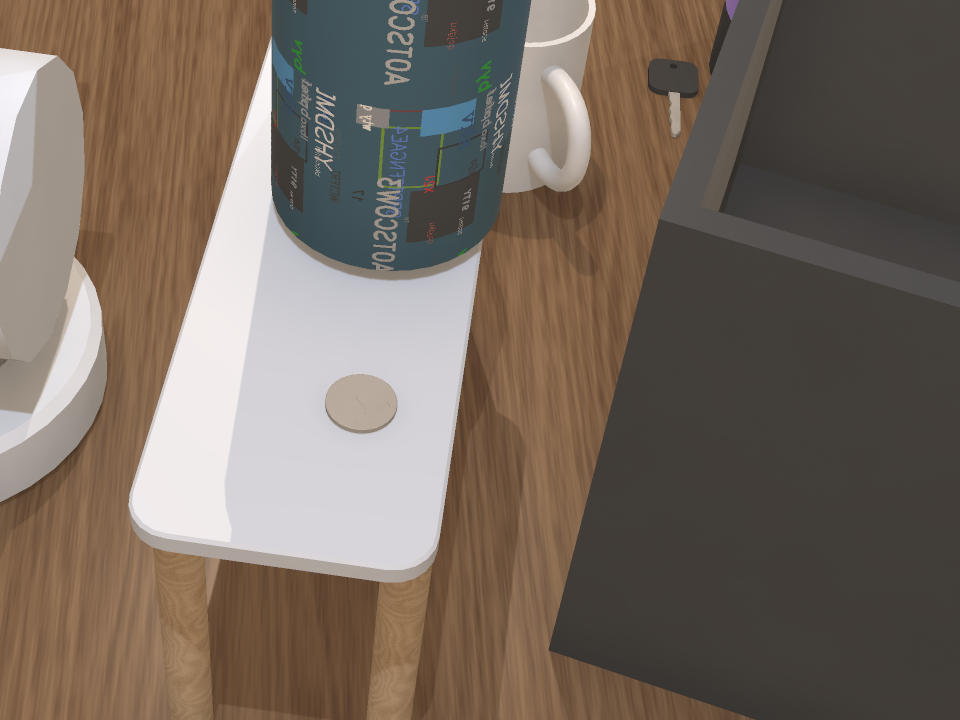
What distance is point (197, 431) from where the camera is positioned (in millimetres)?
440

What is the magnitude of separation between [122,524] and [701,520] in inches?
8.97

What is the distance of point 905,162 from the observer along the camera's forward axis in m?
0.735

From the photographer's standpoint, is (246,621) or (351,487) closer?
(351,487)

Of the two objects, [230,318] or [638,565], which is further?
[638,565]

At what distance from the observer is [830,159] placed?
0.747 meters

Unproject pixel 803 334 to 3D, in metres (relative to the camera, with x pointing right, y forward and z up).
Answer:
(0.088, 0.429, 0.007)

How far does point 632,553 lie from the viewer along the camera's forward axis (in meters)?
0.523

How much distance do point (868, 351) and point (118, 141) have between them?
0.425m

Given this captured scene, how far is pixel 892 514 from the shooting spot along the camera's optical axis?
0.469 metres

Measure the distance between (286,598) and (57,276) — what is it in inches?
5.74

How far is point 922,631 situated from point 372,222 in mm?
218

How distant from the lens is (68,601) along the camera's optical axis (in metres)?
0.574

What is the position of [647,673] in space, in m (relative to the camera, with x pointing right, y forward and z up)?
(0.060, 0.571, -0.113)

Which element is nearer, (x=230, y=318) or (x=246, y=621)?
(x=230, y=318)

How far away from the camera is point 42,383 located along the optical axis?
59.4 centimetres

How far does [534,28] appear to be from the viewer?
743 mm

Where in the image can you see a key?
(673, 85)
